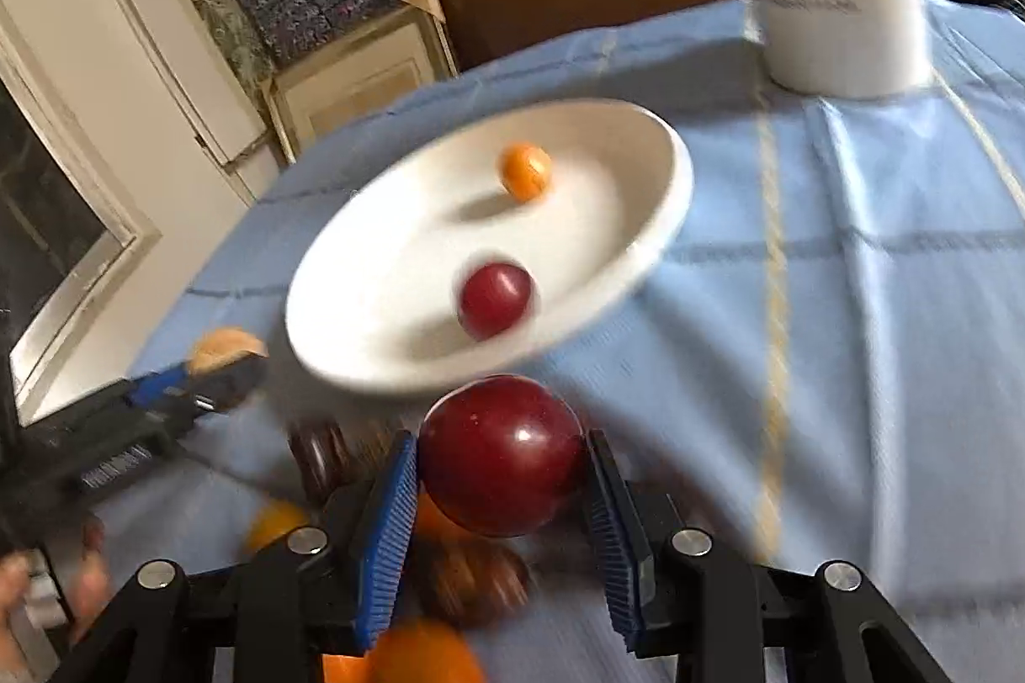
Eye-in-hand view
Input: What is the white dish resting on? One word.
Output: Tablecloth
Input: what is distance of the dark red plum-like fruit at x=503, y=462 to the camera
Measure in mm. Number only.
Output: 111
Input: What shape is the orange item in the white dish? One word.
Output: Round
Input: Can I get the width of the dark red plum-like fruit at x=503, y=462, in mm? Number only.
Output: 38
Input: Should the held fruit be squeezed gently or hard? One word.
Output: Gently
